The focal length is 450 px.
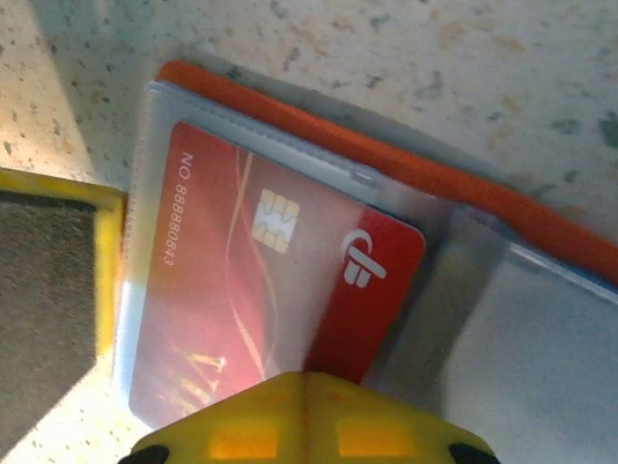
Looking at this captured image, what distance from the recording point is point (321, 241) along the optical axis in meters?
0.085

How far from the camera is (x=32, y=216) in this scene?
0.233 feet

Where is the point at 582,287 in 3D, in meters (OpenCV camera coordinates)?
(0.042, 0.008, 0.069)

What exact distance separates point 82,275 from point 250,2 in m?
0.062

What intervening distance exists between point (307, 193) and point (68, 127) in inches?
3.11

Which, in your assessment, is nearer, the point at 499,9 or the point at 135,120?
the point at 499,9

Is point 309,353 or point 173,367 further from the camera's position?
point 173,367

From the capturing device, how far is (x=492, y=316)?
0.077 m

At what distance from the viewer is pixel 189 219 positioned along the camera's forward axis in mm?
99

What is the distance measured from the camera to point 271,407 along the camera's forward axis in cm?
7.4

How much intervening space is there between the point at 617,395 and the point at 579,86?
0.157ft

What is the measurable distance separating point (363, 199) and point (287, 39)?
34mm

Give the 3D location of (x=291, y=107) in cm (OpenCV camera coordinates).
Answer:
(-0.4, -2.4, 8.8)

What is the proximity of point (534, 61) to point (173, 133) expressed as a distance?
2.68 inches

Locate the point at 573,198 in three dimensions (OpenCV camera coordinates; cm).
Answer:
(4.1, -0.5, 7.0)

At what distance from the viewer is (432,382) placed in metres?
0.085

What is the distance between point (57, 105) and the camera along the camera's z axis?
122 millimetres

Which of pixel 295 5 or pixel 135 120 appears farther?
pixel 135 120

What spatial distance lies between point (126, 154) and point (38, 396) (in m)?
0.059

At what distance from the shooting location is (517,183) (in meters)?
0.074

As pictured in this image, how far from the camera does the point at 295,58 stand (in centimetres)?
8.6

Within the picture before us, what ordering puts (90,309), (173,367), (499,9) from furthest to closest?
(173,367) > (90,309) > (499,9)

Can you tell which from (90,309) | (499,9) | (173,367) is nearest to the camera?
(499,9)
